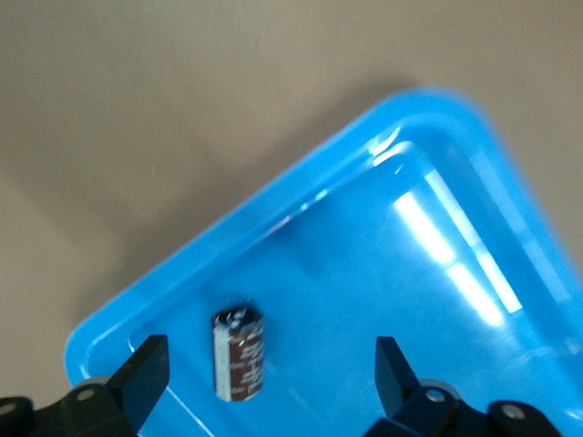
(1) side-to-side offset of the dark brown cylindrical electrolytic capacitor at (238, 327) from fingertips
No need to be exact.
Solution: Left 22 mm
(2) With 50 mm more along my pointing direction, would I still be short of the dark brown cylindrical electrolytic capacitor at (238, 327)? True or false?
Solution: False
